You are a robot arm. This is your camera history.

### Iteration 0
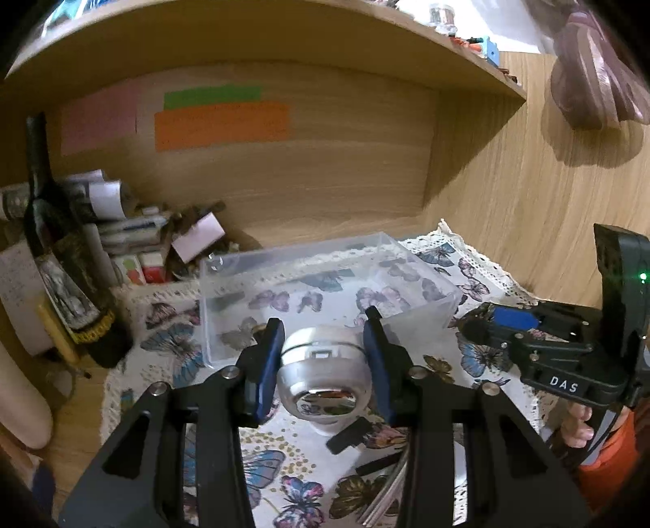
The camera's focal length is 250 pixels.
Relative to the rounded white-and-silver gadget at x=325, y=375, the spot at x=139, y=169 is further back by 19.0 cm.
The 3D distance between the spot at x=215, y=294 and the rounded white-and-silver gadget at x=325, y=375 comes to 26.7 cm.

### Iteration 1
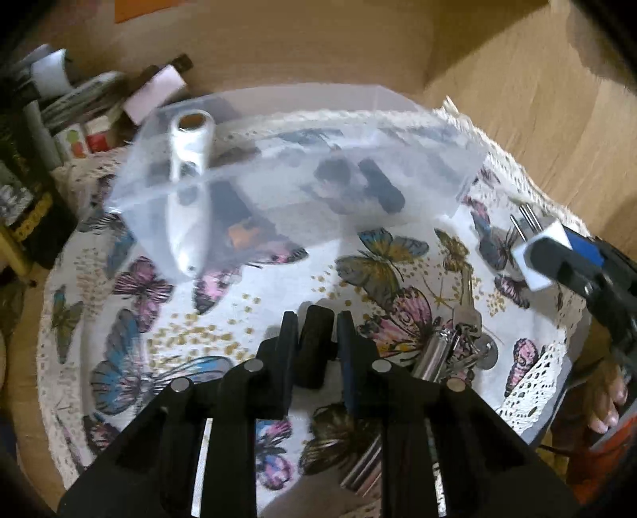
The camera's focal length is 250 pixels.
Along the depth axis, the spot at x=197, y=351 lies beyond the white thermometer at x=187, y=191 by 2.4 cm.
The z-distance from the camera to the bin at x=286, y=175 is 11.0 cm.
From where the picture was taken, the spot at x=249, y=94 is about 19.3 cm away.
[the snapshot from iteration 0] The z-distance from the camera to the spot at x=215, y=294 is 30.8 cm.
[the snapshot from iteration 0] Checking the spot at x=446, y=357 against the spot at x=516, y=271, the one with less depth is the spot at x=446, y=357.
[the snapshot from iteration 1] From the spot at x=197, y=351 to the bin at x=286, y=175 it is 10.4 cm.
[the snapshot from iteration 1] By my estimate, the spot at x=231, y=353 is 11.9 cm from the camera.
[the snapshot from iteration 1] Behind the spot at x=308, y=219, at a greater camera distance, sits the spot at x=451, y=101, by 17.0 cm.
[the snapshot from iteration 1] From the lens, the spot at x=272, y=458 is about 8.8 cm away.
